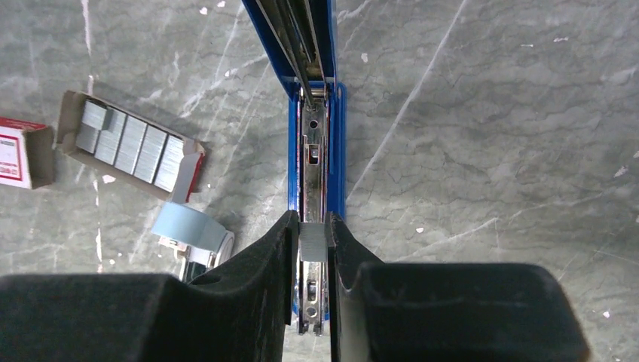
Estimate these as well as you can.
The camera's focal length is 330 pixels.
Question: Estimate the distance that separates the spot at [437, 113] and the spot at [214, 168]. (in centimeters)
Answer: Somewhere around 13.8 centimeters.

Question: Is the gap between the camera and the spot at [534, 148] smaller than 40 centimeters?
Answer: Yes.

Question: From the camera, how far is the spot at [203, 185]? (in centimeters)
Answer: Somewhere near 20.7 centimeters.

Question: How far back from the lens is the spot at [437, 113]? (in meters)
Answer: That's 0.187 meters.

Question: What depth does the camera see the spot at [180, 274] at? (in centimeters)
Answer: About 22.1 centimeters from the camera.

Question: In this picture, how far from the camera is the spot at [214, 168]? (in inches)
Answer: That's 8.0 inches.

